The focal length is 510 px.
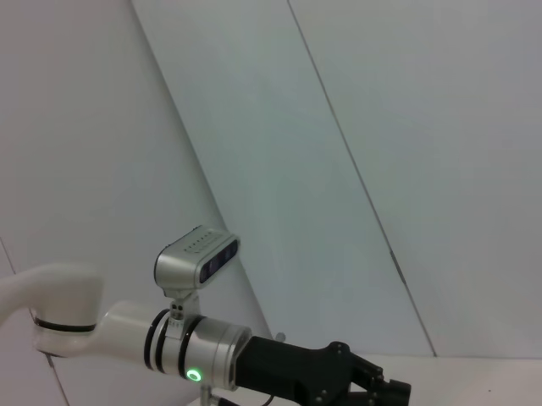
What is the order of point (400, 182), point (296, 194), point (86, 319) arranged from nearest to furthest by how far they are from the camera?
1. point (86, 319)
2. point (400, 182)
3. point (296, 194)

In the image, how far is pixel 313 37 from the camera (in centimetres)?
64.7

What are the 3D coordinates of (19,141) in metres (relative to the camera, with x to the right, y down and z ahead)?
(-0.415, -0.102, 0.834)

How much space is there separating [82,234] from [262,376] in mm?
521

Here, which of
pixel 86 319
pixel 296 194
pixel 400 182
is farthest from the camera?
pixel 296 194

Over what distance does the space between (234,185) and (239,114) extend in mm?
139

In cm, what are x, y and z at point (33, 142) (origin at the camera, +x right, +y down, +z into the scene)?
(-39.7, -10.2, 84.5)

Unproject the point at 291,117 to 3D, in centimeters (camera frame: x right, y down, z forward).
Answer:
(2.1, -12.4, 73.1)

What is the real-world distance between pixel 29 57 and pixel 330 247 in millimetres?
592

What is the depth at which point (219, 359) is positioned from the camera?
17.98 inches

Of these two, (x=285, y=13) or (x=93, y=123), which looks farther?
(x=93, y=123)

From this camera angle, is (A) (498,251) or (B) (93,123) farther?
(B) (93,123)

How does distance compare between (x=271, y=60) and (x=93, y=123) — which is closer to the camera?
(x=271, y=60)

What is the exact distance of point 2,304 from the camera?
463 mm

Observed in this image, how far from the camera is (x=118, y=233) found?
2.914ft

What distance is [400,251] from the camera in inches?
26.01

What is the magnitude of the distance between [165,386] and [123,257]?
23.5cm

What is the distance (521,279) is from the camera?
557mm

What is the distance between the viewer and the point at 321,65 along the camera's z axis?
653mm

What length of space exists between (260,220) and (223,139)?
6.10 inches

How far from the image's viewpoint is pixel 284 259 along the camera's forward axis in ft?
2.833

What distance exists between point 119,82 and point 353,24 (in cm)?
50.9

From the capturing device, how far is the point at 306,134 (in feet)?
2.359
